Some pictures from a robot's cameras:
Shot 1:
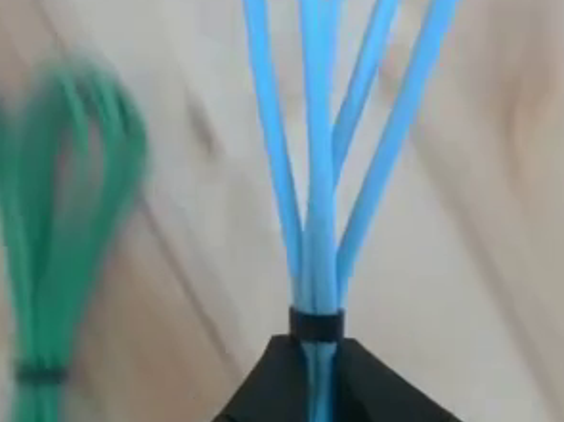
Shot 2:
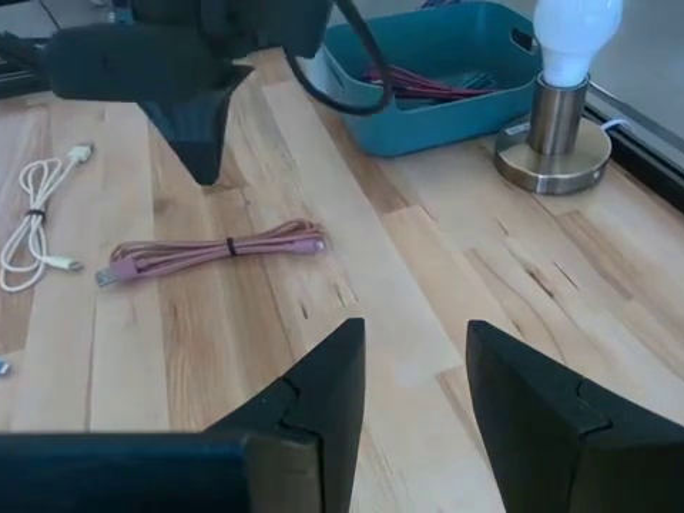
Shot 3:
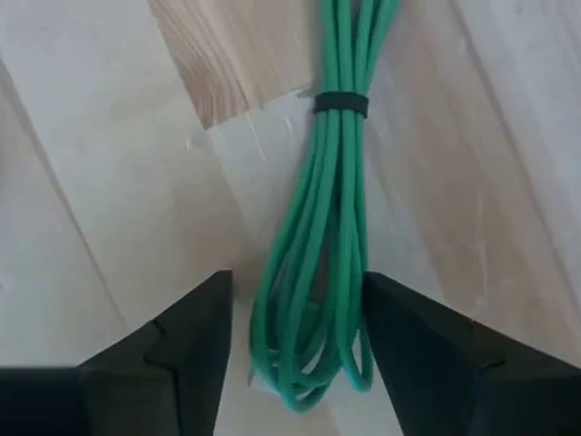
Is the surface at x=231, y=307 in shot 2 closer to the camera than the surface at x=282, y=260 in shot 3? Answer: No.
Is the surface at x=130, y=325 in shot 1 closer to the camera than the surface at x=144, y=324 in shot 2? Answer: Yes.
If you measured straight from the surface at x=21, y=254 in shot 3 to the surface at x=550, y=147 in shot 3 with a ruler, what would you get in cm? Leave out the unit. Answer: 14.9
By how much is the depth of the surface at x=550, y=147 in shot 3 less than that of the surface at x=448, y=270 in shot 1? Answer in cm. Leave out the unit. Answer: 7.0
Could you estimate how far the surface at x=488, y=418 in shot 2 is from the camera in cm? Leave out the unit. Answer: 8.9
